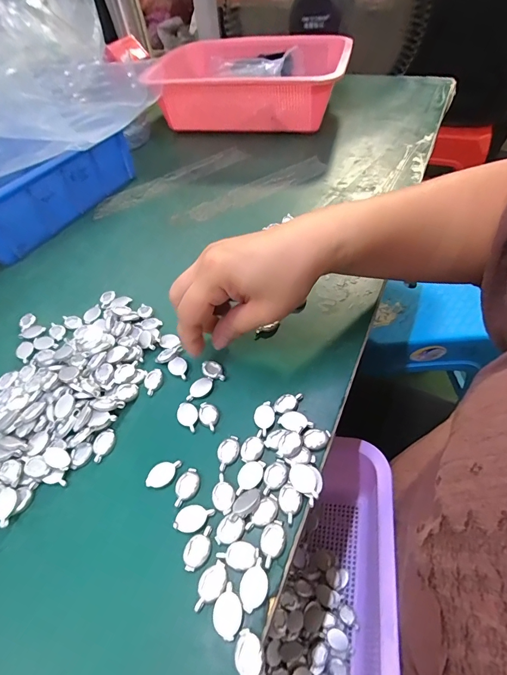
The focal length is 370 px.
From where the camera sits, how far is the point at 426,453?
348mm

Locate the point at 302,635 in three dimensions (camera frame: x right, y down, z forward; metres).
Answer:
(0.042, 0.255, 0.316)

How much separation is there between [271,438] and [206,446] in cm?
4.3

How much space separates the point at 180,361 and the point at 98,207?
29.0 centimetres

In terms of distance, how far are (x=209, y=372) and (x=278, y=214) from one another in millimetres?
223

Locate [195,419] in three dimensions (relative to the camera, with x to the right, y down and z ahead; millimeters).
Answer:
(-41, 57, 259)

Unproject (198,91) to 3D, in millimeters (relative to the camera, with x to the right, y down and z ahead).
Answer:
(-78, -351, 526)

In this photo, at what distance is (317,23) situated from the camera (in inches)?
26.36

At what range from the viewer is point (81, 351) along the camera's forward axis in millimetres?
293

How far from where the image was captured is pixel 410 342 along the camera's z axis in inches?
24.18

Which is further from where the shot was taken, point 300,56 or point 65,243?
point 300,56

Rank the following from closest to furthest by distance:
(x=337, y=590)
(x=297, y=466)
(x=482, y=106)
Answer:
(x=297, y=466)
(x=337, y=590)
(x=482, y=106)

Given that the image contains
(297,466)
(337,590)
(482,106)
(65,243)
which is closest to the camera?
(297,466)

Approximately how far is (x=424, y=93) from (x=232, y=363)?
0.621m

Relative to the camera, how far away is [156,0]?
1573 millimetres

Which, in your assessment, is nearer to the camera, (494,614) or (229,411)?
(494,614)

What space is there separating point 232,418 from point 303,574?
196 millimetres

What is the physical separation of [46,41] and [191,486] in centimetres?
64.7

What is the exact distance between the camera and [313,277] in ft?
0.796

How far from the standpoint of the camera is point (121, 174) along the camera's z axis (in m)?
0.489

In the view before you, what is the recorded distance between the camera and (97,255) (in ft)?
1.309

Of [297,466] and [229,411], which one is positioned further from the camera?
[229,411]

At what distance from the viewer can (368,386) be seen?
0.511 metres
